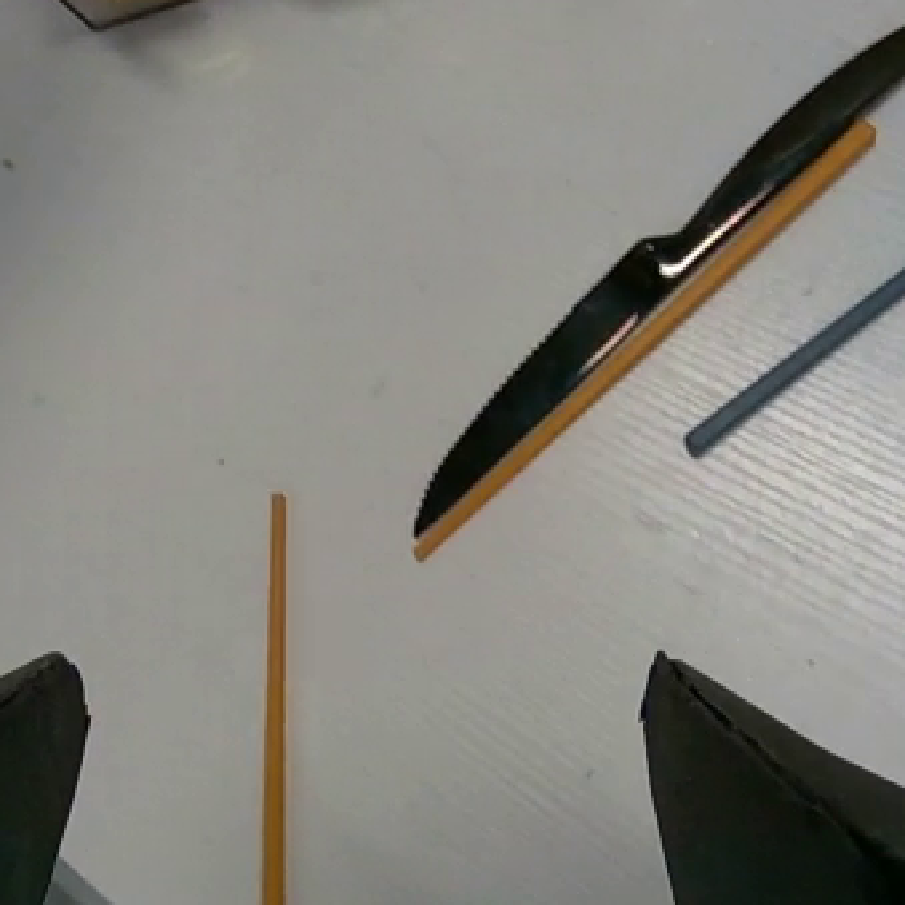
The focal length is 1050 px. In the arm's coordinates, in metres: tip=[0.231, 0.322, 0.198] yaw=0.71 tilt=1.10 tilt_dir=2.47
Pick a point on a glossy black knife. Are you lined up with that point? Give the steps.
Glossy black knife: at (658, 265)
Spot straight below the gripper: (598, 726)
Offset right in the picture: about 0.024 m
Offset up in the picture: about 0.142 m
Picture right, in the arm's axes = (cos(yaw), sin(yaw)) = (cos(0.71), sin(0.71)) = (0.758, 0.652)
Picture up, in the arm's axes = (-sin(yaw), cos(yaw)) = (-0.652, 0.758)
Move = offset right * picture right + offset up * picture up = 0.024 * (0.758, 0.652) + 0.142 * (-0.652, 0.758) = (-0.074, 0.123) m
Target = tip + move = (0.231, 0.322) + (-0.074, 0.123) = (0.157, 0.445) m
Length of the move = sqrt((-0.074)^2 + 0.123^2) = 0.144 m
Lined up (within 0.02 m)? 0.144 >= 0.02, so no
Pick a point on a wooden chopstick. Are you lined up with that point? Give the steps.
Wooden chopstick: at (860, 137)
Spot straight below the gripper: (598, 726)
Offset right in the picture: about 0.085 m
Offset up in the picture: about 0.172 m
Picture right, in the arm's axes = (cos(yaw), sin(yaw)) = (cos(0.71), sin(0.71)) = (0.758, 0.652)
Picture up, in the arm's axes = (-sin(yaw), cos(yaw)) = (-0.652, 0.758)
Move = offset right * picture right + offset up * picture up = 0.085 * (0.758, 0.652) + 0.172 * (-0.652, 0.758) = (-0.048, 0.186) m
Target = tip + move = (0.231, 0.322) + (-0.048, 0.186) = (0.183, 0.508) m
Length of the move = sqrt((-0.048)^2 + 0.186^2) = 0.192 m
Lined up (within 0.02 m)? 0.192 >= 0.02, so no
